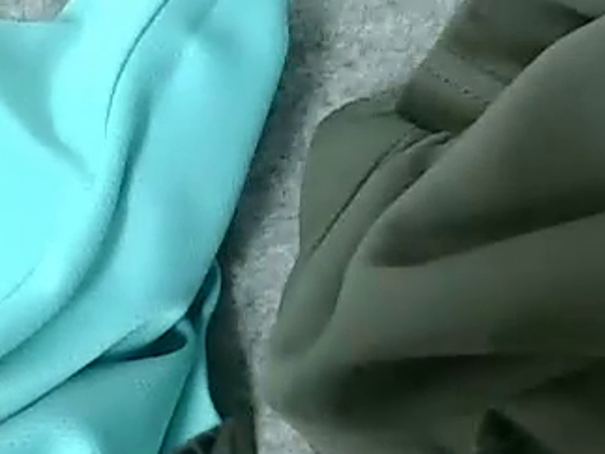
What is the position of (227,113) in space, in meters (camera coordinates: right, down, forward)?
(-0.017, -0.025, 0.191)

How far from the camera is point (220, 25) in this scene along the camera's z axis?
19.1 centimetres

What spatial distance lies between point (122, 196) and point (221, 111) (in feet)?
0.095

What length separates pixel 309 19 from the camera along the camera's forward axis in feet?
0.664

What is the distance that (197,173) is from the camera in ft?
0.625

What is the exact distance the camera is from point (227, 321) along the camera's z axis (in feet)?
0.685

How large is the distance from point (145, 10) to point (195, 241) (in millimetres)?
51

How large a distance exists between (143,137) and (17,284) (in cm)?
4.4

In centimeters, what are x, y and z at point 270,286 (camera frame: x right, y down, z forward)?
(-0.8, 1.4, 20.6)

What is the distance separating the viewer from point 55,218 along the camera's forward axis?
19.0cm

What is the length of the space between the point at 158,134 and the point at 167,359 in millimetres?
51

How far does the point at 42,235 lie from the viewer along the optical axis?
0.626ft

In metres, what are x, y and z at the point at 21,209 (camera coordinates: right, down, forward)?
(-0.064, -0.004, 0.193)

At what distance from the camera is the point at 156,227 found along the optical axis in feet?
0.621

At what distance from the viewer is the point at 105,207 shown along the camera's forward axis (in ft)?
0.611

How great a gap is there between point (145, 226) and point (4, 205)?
34 mm

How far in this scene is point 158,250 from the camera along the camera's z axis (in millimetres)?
189

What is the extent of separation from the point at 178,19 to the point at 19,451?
101 millimetres
